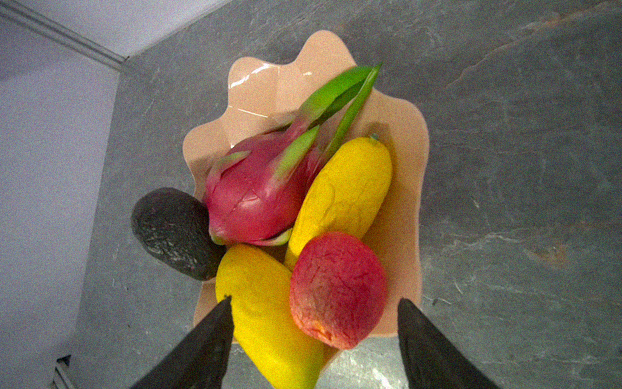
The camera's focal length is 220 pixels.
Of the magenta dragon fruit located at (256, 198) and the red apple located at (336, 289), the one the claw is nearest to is the red apple.
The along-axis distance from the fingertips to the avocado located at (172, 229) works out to 3.5 inches.
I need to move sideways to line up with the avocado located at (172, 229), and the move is 4.6 inches to the left.
